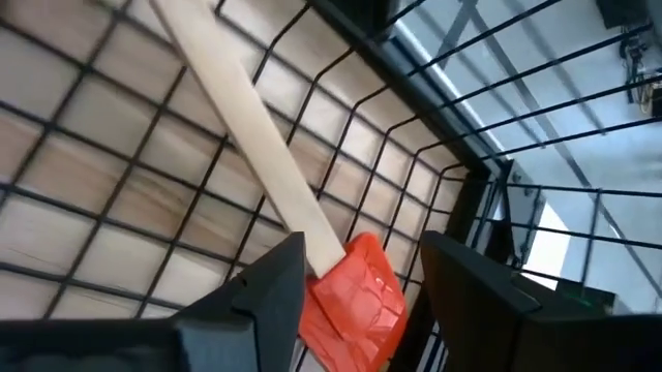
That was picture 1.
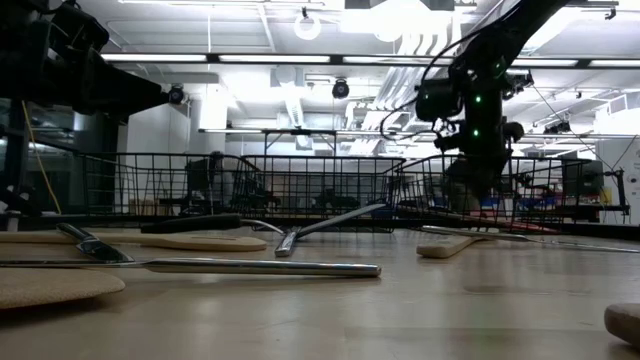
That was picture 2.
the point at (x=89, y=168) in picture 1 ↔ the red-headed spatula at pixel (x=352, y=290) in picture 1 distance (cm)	12.9
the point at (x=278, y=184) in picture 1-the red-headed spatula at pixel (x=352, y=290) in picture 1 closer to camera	point at (x=278, y=184) in picture 1
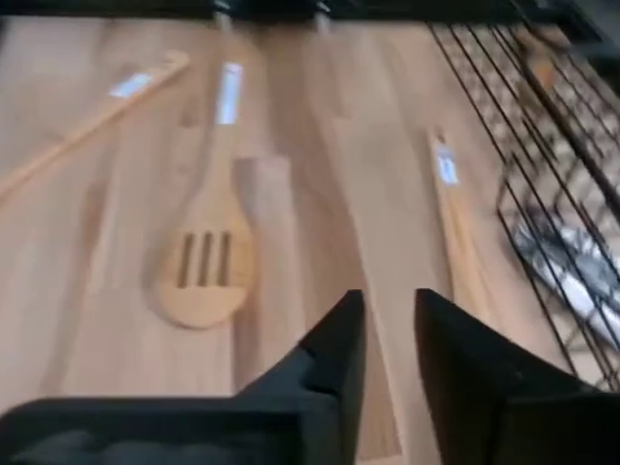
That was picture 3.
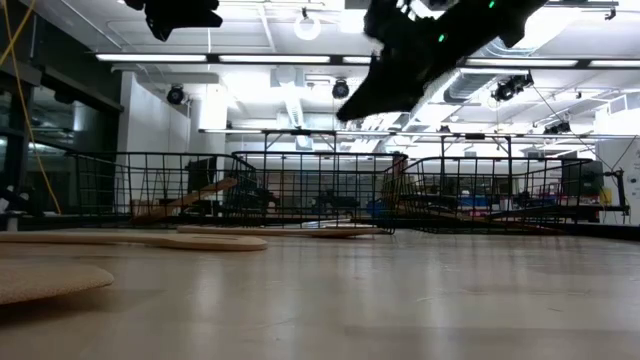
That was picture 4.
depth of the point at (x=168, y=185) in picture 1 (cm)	14.2
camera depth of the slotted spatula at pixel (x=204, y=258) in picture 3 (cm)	27.9
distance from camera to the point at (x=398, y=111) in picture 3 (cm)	38.8
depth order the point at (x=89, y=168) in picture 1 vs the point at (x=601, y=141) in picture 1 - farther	point at (x=601, y=141) in picture 1
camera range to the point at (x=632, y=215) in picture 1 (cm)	247.2
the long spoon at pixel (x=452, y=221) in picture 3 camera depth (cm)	31.0
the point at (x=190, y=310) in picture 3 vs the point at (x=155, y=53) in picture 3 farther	point at (x=155, y=53) in picture 3
